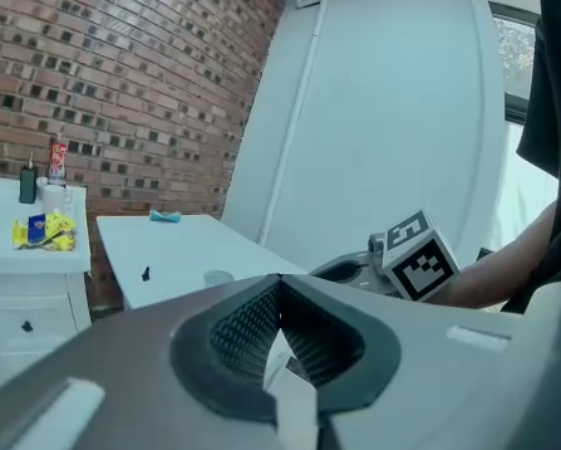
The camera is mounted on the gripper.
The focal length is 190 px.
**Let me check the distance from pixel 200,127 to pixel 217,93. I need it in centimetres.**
23.3cm

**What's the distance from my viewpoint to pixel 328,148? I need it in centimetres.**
88.4cm

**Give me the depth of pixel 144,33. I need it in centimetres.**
45.6cm

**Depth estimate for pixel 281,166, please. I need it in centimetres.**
101.0cm

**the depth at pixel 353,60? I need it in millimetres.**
735mm

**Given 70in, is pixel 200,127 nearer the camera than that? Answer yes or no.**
Yes

